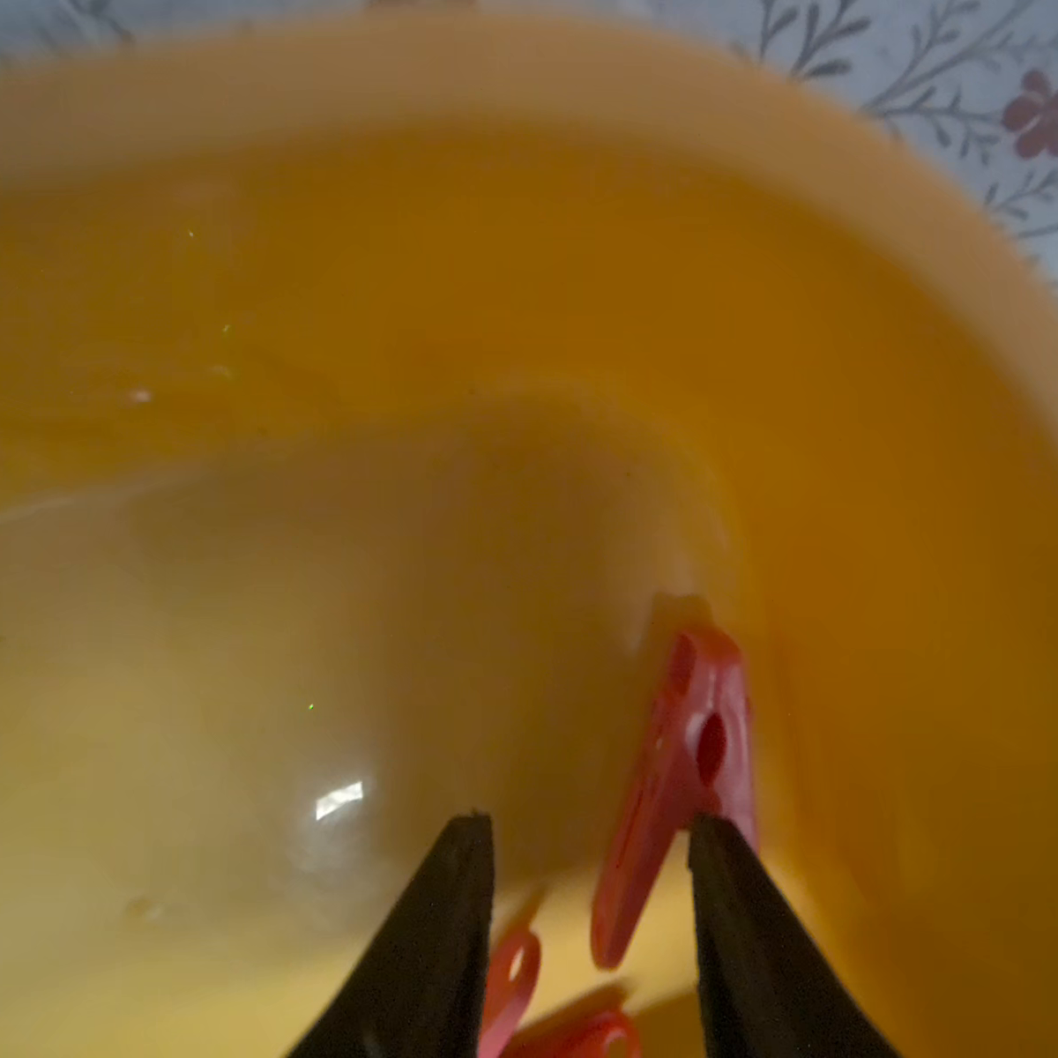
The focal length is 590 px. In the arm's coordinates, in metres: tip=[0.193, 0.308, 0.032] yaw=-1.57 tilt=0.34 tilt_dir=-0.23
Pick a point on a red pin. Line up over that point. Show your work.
Red pin: pixel (703, 723)
Spot straight below the gripper: (586, 810)
Offset right in the image ~ 0.019 m
Offset up in the image ~ 0.018 m
Image right, in the arm's axes = (cos(yaw), sin(yaw)) = (cos(-1.57), sin(-1.57)) = (0.001, -1.000)
Image up, in the arm's axes = (-sin(yaw), cos(yaw)) = (1.000, 0.001)
Move = offset right * image right + offset up * image up = 0.019 * (0.001, -1.000) + 0.018 * (1.000, 0.001) = (0.018, -0.019) m
Goal = tip + move = (0.193, 0.308) + (0.018, -0.019) = (0.211, 0.289) m
Distance to move = sqrt(0.018**2 + (-0.019)**2) = 0.026 m
Lined up before the move (within 0.02 m)? 0.026 >= 0.02, so no
